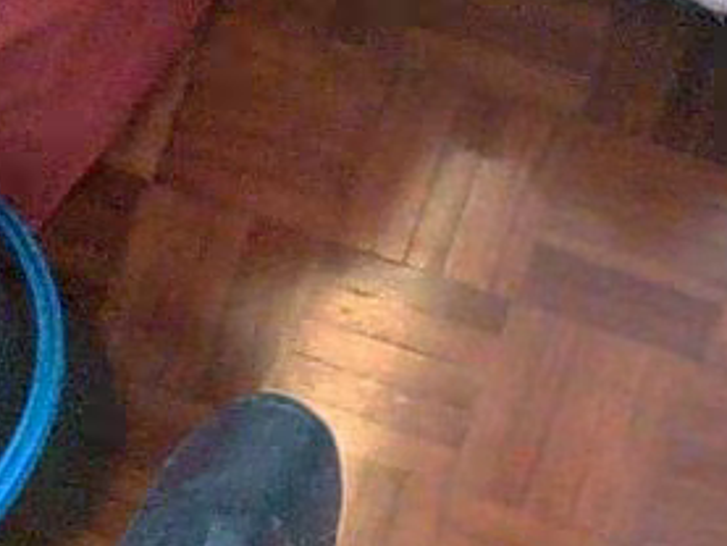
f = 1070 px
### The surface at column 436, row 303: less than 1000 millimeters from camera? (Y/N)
Y

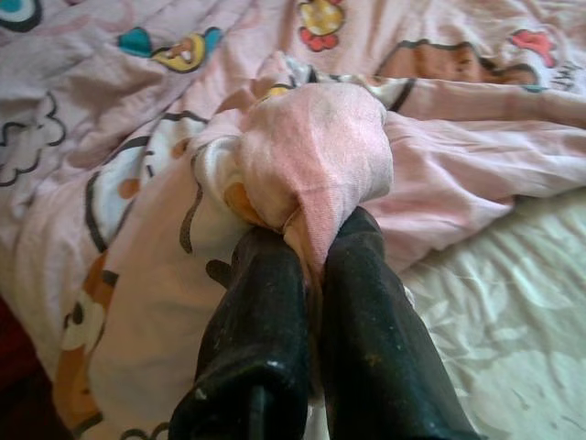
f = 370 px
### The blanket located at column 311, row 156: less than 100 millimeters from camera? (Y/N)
Y

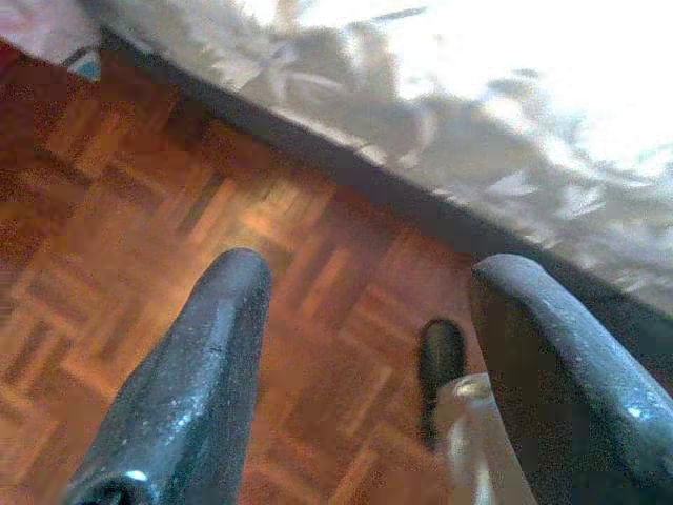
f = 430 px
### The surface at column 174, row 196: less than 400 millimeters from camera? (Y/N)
N

